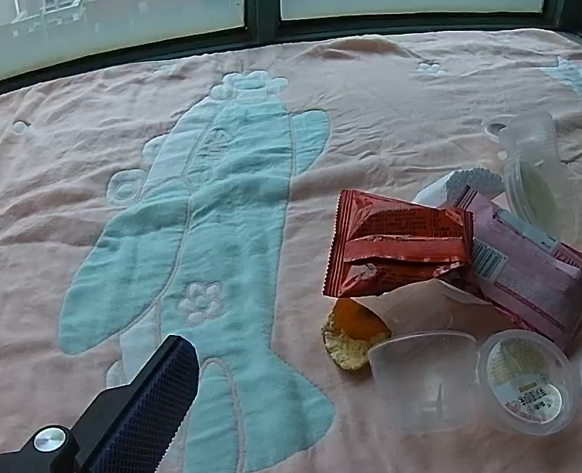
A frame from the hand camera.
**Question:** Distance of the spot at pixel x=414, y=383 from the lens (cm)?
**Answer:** 28.8cm

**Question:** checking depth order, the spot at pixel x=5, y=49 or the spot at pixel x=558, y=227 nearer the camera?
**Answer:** the spot at pixel x=558, y=227

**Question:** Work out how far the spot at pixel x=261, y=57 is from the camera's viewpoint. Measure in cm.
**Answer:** 66.5cm

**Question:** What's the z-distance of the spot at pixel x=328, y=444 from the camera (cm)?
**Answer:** 26.3cm

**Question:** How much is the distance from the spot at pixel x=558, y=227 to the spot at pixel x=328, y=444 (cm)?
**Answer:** 28.0cm

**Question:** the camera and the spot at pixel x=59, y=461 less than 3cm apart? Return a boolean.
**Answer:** false

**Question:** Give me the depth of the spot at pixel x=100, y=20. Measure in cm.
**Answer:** 65.9cm

